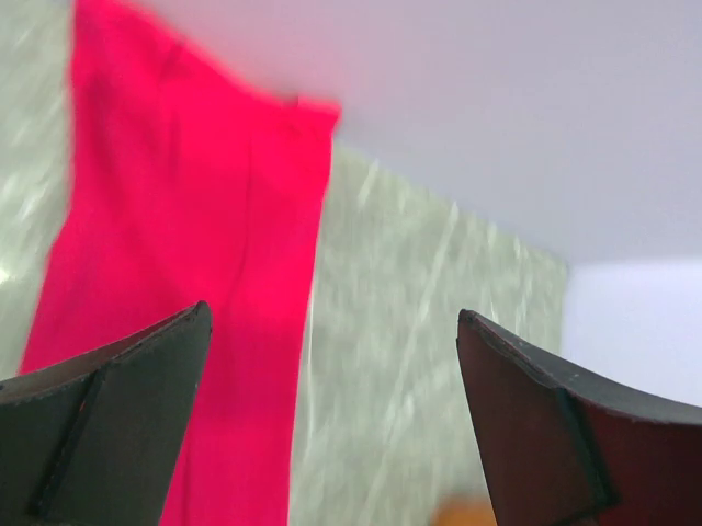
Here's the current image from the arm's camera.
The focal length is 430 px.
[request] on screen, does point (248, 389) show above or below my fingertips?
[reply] In the 2D image, point (248, 389) is below the fingertips.
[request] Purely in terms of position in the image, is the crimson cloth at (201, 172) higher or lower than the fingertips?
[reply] The crimson cloth at (201, 172) is higher in the image.
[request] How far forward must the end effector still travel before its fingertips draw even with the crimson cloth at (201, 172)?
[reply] The crimson cloth at (201, 172): 0.219 m.
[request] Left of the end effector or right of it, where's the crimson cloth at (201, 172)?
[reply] The crimson cloth at (201, 172)? left.
